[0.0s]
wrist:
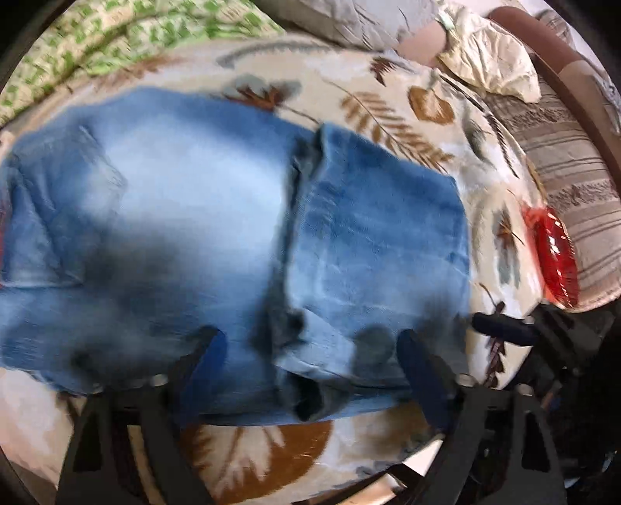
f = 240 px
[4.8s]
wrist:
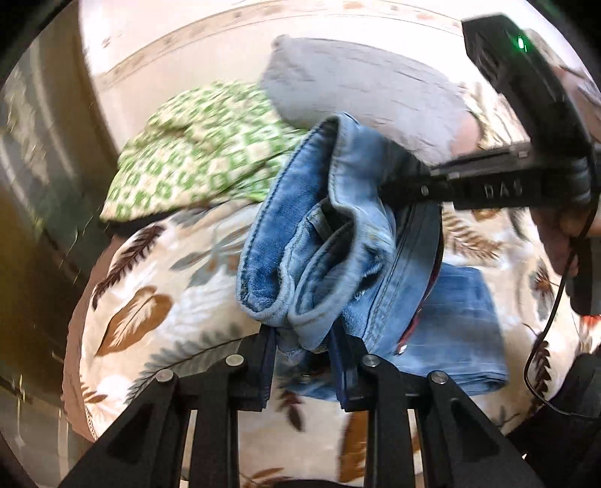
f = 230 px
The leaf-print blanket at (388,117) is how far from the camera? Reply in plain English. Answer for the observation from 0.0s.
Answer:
The camera is 243 mm from the leaf-print blanket at (388,117).
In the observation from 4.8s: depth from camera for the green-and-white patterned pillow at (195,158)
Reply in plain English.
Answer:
About 450 mm.
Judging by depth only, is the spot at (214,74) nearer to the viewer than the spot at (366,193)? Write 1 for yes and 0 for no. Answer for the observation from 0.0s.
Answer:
0
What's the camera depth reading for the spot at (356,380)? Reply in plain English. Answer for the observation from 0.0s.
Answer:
I'd estimate 106 mm.
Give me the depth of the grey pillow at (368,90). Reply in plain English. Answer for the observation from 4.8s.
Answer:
444 mm, roughly.
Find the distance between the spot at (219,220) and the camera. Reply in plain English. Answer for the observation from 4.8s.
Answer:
I'd estimate 425 mm.
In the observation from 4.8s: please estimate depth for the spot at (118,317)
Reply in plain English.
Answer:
About 288 mm.
